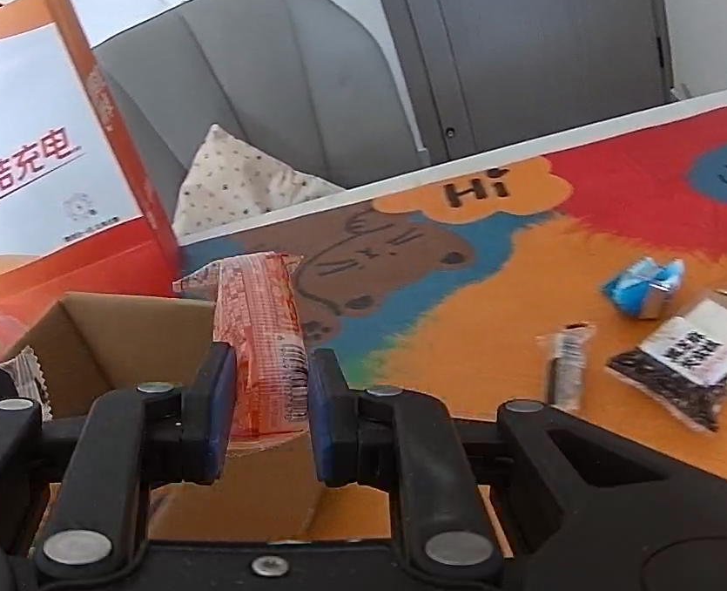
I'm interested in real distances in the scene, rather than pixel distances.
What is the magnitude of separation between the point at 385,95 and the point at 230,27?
0.851ft

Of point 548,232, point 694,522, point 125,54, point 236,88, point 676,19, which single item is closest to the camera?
point 694,522

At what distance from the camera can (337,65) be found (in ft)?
3.045

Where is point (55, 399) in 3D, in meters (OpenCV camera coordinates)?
(-0.170, 0.063, 0.334)

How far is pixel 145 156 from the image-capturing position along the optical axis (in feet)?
2.805

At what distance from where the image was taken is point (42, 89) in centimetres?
39.2

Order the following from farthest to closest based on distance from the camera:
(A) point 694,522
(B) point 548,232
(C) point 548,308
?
(B) point 548,232, (C) point 548,308, (A) point 694,522

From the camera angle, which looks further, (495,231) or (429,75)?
(429,75)

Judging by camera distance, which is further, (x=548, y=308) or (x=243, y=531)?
(x=548, y=308)

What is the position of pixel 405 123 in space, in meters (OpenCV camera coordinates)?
(0.066, -0.257, 0.958)

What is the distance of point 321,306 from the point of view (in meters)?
0.451

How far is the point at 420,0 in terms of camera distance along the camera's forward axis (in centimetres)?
176.2

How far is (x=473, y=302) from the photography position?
40.7 centimetres

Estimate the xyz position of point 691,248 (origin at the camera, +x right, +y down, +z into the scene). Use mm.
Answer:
(212, -23, 380)

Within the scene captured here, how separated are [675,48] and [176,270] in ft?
6.061

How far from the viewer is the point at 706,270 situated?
36.0cm

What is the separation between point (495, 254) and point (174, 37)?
68.8 centimetres

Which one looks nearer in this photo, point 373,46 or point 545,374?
point 545,374

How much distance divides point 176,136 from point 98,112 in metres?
0.472

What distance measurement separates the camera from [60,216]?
44.4 centimetres

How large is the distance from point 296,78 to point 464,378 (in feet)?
2.334

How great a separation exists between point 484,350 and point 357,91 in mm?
663

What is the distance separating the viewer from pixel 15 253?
44.7cm
